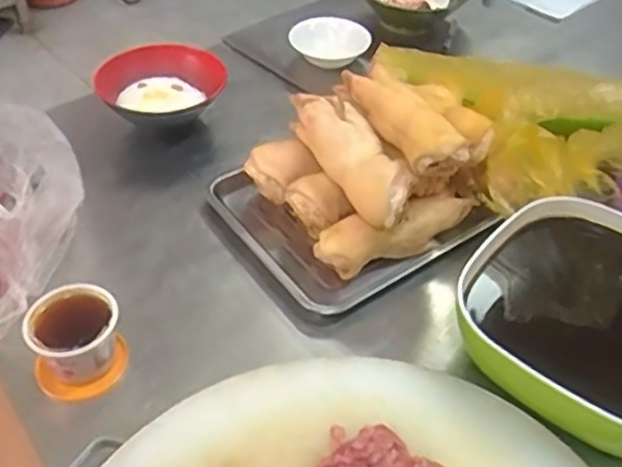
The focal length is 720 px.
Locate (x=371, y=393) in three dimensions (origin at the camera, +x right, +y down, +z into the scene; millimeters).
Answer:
(55, 143, 655)

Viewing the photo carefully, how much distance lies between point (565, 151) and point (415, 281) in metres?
0.24

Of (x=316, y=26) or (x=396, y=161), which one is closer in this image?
(x=396, y=161)

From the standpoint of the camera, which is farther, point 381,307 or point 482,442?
point 381,307

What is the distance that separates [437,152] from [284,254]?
21.8cm

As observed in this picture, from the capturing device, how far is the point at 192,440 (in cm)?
62.2

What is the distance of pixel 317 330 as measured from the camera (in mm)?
751

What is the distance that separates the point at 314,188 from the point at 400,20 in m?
0.53

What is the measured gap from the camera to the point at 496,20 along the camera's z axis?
4.397 feet

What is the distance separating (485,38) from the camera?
1.27 m

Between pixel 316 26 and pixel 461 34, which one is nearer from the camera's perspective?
pixel 316 26

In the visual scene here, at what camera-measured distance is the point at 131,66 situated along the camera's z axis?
1.02 m

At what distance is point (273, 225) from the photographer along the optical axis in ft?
2.88

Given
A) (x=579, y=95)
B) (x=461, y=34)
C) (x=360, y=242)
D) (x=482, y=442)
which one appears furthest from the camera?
(x=461, y=34)

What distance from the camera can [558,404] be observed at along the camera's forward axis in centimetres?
61.1

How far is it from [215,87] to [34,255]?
0.38 m

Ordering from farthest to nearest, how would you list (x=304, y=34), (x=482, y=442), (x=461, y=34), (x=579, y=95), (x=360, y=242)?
1. (x=461, y=34)
2. (x=304, y=34)
3. (x=360, y=242)
4. (x=579, y=95)
5. (x=482, y=442)

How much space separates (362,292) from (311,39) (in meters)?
0.53

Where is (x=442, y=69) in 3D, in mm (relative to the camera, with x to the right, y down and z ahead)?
(181, -226, 964)

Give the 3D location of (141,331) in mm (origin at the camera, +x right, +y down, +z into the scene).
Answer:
(-174, 99, 760)

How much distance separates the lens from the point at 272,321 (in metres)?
0.76

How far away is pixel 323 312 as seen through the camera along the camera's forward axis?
761 millimetres

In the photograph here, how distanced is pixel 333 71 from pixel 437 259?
0.39 m
